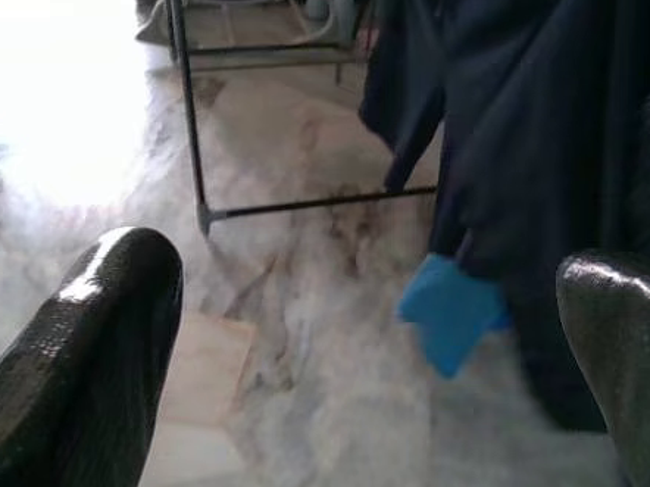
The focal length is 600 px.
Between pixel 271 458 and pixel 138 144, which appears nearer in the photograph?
pixel 271 458

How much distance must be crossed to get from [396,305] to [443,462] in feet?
0.956

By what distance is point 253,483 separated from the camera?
81.1 cm

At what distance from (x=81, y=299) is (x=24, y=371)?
0.013 metres

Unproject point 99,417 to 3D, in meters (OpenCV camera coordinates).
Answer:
(-0.025, 0.019, 0.066)

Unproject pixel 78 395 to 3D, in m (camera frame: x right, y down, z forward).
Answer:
(-0.026, 0.016, 0.062)

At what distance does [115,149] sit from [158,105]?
0.208 meters

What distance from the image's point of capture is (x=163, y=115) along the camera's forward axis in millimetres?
1457

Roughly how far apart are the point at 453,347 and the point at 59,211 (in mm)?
807

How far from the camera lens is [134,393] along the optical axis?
7.8 cm

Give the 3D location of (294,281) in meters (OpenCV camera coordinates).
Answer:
(-0.056, 0.069, 1.078)

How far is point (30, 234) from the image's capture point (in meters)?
1.120

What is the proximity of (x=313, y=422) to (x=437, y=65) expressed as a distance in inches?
20.99

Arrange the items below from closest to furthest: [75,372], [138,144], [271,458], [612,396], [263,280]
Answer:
[75,372]
[612,396]
[271,458]
[263,280]
[138,144]

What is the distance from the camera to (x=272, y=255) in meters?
1.126

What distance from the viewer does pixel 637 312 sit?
7.8 centimetres

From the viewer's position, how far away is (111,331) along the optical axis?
7.0 centimetres

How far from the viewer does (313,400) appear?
2.965ft

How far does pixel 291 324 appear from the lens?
1.007 m

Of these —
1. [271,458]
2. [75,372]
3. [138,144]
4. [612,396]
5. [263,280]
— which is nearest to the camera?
[75,372]

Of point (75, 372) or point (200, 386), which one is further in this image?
point (200, 386)

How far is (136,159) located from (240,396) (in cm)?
65.9
